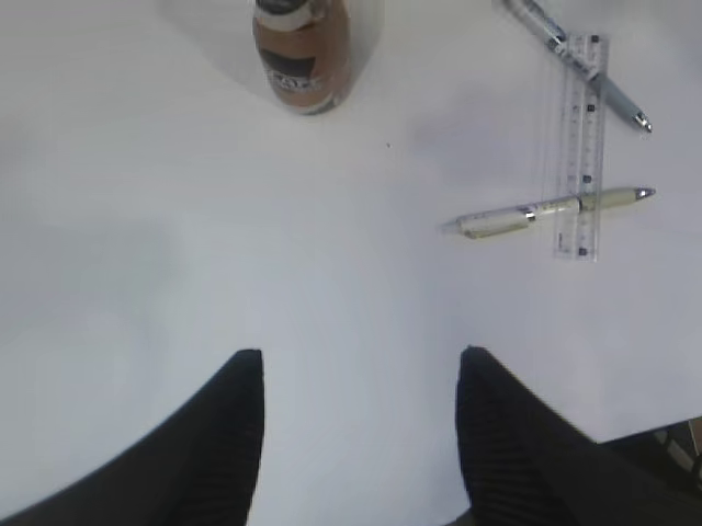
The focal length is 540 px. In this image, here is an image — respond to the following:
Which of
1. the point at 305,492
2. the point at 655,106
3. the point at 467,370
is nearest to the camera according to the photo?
the point at 467,370

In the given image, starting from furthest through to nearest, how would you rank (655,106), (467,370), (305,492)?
(655,106) > (305,492) > (467,370)

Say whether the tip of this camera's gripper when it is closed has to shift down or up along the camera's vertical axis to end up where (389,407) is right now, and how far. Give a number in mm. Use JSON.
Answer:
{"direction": "down", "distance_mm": 78}

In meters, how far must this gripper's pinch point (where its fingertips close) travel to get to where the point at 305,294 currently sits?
0.258

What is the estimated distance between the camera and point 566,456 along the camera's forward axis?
0.252 ft

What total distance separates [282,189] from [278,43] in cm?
11.4

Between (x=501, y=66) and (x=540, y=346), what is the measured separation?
20.1 centimetres

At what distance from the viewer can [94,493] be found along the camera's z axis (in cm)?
6.8

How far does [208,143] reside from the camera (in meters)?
0.389

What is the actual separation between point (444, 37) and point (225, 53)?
0.160 meters

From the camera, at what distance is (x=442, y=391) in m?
0.368

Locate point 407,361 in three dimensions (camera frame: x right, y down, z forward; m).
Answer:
(0.038, 0.079, 0.370)

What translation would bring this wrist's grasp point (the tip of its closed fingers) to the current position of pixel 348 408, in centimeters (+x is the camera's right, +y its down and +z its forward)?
(-0.5, 7.9, 24.7)

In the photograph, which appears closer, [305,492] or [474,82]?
[305,492]

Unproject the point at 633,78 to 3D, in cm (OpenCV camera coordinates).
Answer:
(20.2, -12.0, 39.1)

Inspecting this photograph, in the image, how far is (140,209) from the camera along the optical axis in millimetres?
384

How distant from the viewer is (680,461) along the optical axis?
0.405 m

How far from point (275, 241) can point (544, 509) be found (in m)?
0.321

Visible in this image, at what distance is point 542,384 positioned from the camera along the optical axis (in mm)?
368

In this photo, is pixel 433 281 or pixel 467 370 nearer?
pixel 467 370

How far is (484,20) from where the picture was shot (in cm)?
39.7

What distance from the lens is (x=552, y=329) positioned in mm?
372

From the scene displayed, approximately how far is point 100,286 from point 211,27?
20.3 centimetres

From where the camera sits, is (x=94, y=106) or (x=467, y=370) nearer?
(x=467, y=370)

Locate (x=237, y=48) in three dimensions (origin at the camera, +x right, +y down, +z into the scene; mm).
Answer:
(-84, -144, 396)

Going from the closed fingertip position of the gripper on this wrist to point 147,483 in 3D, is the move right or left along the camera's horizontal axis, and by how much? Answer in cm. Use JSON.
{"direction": "left", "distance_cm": 2.9}

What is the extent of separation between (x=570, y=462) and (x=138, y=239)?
35.7 cm
